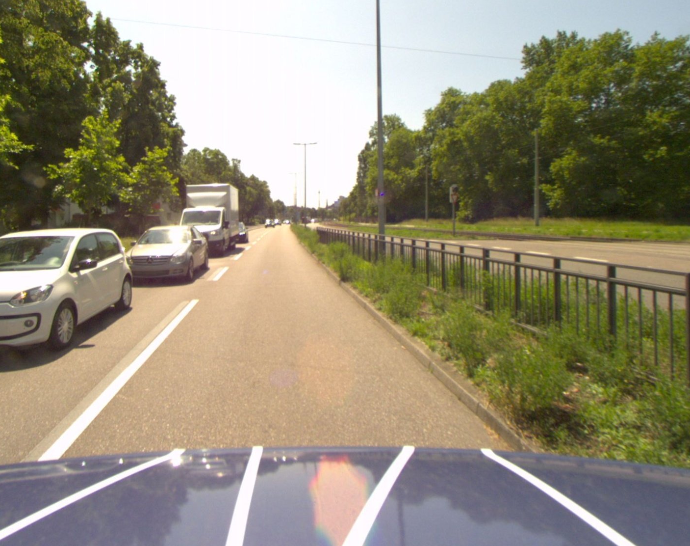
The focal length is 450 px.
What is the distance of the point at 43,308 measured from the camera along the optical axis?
4675 mm

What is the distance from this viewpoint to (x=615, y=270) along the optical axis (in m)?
15.2

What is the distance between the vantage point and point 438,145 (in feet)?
242

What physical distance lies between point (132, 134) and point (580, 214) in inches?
2051

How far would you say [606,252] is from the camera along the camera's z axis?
2025 cm

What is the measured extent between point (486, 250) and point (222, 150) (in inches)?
1903

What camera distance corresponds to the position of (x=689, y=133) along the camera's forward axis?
2128 inches

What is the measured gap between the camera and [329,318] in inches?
299

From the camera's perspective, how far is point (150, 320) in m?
7.16

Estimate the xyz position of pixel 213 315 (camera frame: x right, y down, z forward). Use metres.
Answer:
(-2.34, 0.75, 7.54)

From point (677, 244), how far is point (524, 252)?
28.8 ft

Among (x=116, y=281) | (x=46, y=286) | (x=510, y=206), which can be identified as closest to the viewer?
(x=46, y=286)

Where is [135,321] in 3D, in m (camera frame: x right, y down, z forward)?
(-3.59, 0.84, 7.13)

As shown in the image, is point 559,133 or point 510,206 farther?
point 510,206

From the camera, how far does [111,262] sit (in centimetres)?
686

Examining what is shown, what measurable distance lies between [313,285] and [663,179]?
55367mm

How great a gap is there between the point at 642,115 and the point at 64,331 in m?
68.4

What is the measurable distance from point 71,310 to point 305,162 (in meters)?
38.4

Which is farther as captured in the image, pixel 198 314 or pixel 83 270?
pixel 198 314

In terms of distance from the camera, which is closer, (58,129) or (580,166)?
(58,129)

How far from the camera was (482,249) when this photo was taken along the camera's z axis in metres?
23.7

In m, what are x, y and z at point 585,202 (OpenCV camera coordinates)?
(26.93, -8.57, 58.16)

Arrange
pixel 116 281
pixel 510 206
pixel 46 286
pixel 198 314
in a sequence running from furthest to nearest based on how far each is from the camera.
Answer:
1. pixel 510 206
2. pixel 198 314
3. pixel 116 281
4. pixel 46 286
